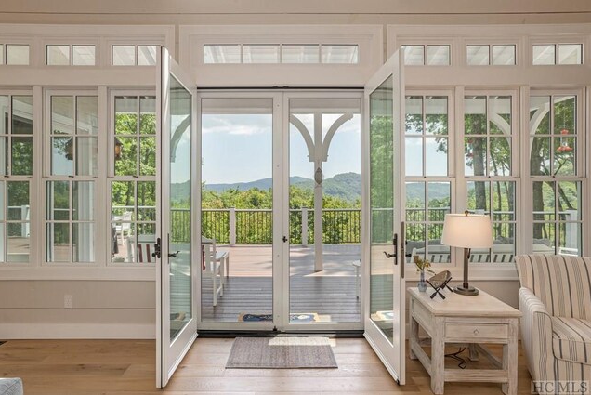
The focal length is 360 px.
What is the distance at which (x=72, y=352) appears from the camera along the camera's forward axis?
3.08 m

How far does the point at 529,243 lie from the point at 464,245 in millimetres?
1168

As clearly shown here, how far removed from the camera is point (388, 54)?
337cm

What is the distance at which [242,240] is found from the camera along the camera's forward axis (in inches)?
155

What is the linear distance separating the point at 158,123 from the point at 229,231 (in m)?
1.65

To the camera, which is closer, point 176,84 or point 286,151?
point 176,84

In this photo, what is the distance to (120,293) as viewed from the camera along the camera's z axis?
11.1ft

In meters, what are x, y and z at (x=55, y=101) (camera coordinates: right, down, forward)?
(-2.32, -0.93, 3.45)

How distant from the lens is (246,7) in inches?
133

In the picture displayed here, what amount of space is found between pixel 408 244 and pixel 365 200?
0.60 m

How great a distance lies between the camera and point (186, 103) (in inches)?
124

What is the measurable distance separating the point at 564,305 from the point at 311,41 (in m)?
3.10

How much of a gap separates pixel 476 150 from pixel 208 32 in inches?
110

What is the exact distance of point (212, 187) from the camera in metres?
3.60

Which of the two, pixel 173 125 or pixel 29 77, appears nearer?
pixel 173 125

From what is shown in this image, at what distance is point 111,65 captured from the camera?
3.40 metres

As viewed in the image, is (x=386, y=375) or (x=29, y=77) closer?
(x=386, y=375)

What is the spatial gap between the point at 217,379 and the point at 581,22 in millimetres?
4505

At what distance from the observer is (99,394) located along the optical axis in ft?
8.06

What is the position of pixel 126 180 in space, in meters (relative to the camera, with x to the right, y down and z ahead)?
(-1.62, -0.16, 3.43)

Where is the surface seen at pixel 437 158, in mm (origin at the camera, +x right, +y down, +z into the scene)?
(1367, -377, 3451)
